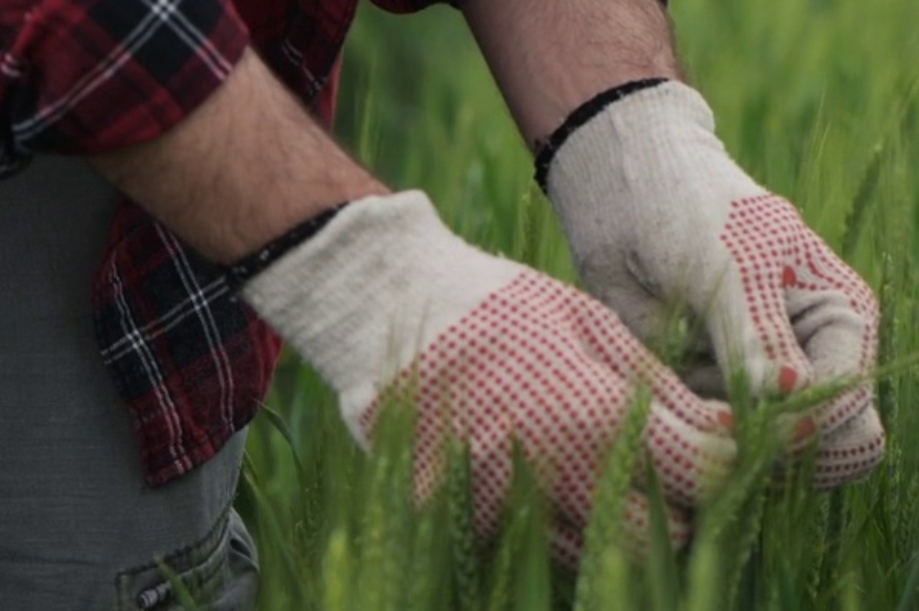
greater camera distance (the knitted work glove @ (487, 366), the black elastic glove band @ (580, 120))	the black elastic glove band
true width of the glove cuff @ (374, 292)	81 millimeters
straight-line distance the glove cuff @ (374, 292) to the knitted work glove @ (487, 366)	55 millimeters
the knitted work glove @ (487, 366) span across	94 millimeters
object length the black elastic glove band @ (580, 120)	70 millimeters
